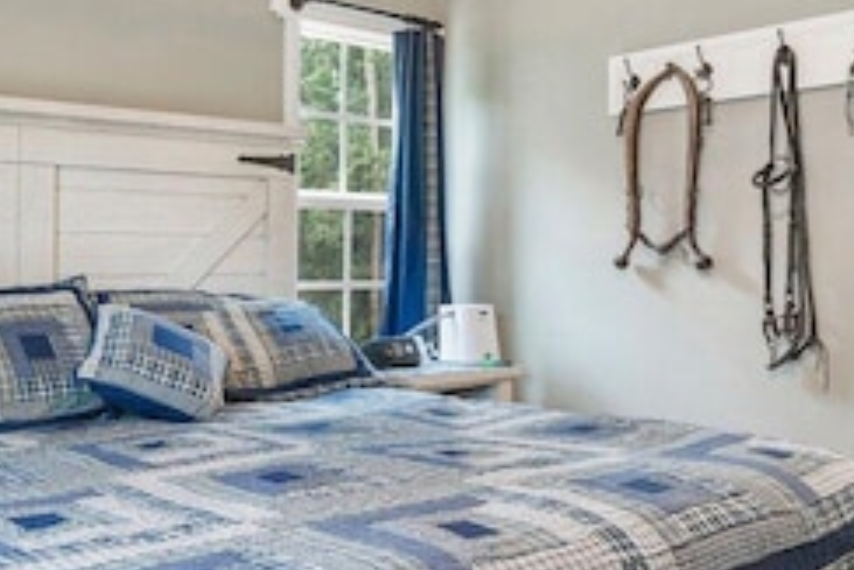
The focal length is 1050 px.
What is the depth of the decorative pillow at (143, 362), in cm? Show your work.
Edges: (87, 350), (225, 392)
Physical span: about 34.8 cm
Apparent span = sqrt((225 - 87)^2 + (392 - 350)^2) = 144 px
Distance from the camera = focal length * physical span / apparent span = 1050 * 34.8 / 144 = 253.8 cm
